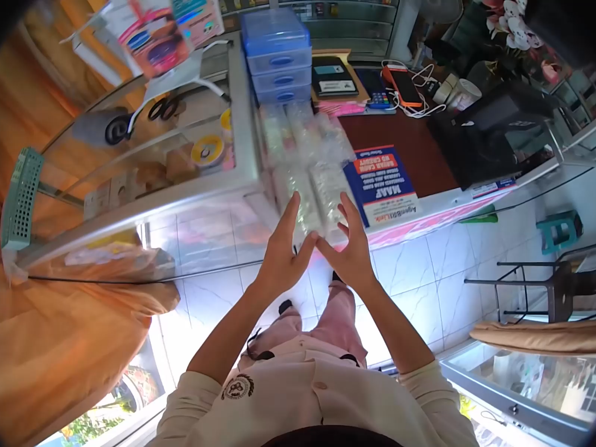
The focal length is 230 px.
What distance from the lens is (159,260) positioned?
115.9 cm

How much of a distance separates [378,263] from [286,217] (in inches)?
41.72

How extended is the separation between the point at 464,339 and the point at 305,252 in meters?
1.434

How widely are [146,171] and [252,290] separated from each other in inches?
15.52

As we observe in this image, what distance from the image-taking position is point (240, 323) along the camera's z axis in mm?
321

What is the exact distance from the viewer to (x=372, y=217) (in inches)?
19.77

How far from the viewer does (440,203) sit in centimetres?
50.2

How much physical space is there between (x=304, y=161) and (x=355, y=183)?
0.131 m

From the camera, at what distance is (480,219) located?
120.2cm

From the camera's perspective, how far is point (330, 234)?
480 millimetres

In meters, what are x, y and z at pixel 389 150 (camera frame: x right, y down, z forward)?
(0.242, -0.195, 0.550)

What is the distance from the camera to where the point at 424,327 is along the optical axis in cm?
113.0

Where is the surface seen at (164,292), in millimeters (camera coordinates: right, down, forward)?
(-822, 411, 1188)

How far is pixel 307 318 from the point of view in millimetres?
1167

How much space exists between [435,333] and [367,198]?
1.167 metres

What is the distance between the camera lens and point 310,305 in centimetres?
120.1

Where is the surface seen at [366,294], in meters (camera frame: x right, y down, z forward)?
(0.104, 0.106, 0.322)

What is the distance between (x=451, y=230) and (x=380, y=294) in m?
1.272
